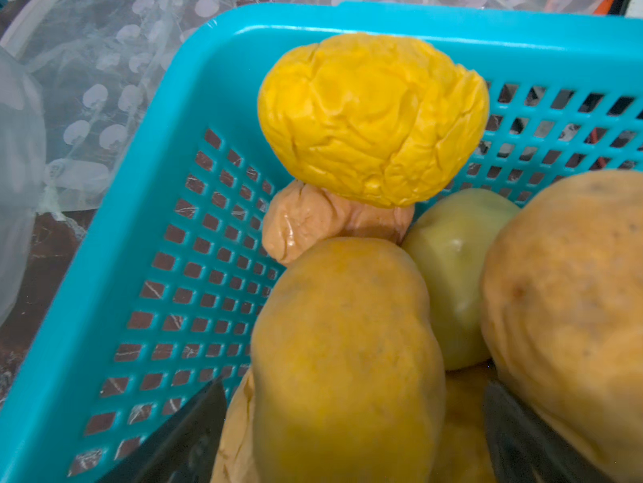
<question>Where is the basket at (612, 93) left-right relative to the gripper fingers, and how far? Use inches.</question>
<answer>To be in line with the basket at (612, 93), the fingertips should slide 3.9 inches right.</answer>
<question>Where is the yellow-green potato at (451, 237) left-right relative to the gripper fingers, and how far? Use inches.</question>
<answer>To be in line with the yellow-green potato at (451, 237), the fingertips should slide 1.8 inches right.</answer>
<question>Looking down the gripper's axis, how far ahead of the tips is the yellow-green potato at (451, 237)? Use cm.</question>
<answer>Along the tool axis, the yellow-green potato at (451, 237) sits beyond the tool tip by 5.4 centimetres.</answer>
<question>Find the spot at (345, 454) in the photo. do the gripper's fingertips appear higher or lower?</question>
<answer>In the photo, the gripper's fingertips appear higher than the spot at (345, 454).</answer>
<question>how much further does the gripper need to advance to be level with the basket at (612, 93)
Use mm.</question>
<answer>The basket at (612, 93) lies ahead of the gripper tips, along the gripper axis, by 55 millimetres.</answer>
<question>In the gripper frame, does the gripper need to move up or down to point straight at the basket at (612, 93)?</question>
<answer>In the gripper's own frame, the vertical direction toward the basket at (612, 93) is up.</answer>
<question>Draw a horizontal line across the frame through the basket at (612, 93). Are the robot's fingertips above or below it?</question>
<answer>In the frame, the robot's fingertips are below the basket at (612, 93).</answer>
